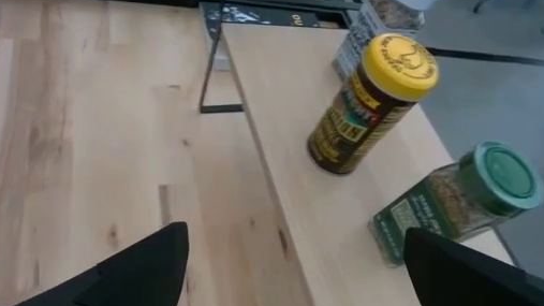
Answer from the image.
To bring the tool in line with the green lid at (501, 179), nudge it right.
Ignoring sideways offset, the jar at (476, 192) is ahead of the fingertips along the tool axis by 8.1 cm.
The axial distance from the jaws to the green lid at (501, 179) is 7.9 cm.
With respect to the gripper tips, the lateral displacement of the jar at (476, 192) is 10.6 cm right.
